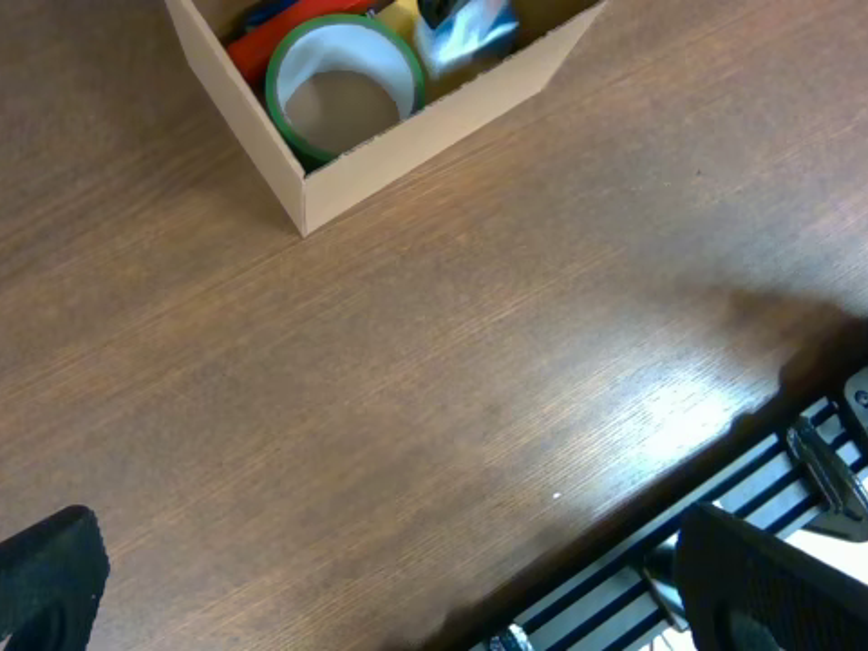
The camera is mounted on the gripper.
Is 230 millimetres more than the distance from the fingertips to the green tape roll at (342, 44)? No
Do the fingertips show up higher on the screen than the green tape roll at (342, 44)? No
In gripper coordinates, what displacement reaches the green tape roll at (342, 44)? 33 millimetres to the left, 70 millimetres up, 313 millimetres forward
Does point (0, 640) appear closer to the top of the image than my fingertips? No
